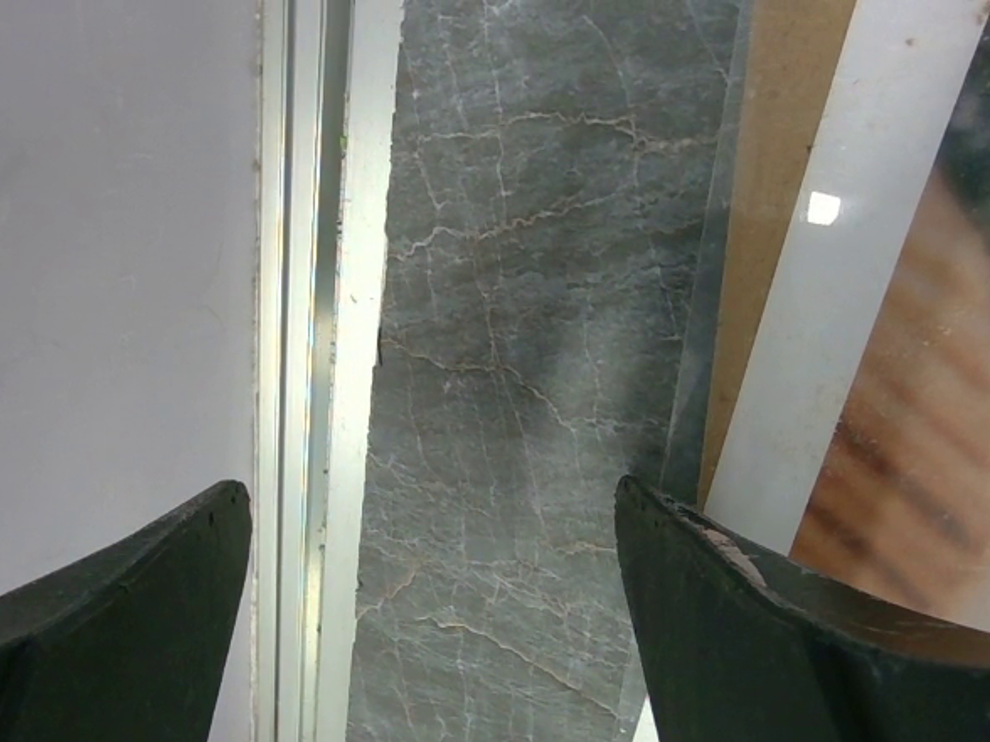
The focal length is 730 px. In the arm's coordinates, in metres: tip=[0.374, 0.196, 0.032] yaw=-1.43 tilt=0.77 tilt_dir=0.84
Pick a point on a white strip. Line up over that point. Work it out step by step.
White strip: pixel (913, 41)
Going straight down, the gripper lands at: (485, 459)
Gap right in the picture ≈ 0.071 m
Gap up in the picture ≈ 0.082 m
Picture right, in the arm's axes = (cos(yaw), sin(yaw)) = (cos(-1.43), sin(-1.43)) = (0.140, -0.990)
Picture up, in the arm's axes = (-sin(yaw), cos(yaw)) = (0.990, 0.140)
Move = gap right × picture right + gap up × picture up = 0.071 × (0.140, -0.990) + 0.082 × (0.990, 0.140) = (0.091, -0.059) m
Target = tip + move = (0.374, 0.196) + (0.091, -0.059) = (0.465, 0.137) m
Distance to move = √(0.091² + (-0.059)²) = 0.108 m
Lined up already (within 0.02 m)? 0.108 ≥ 0.02, so no
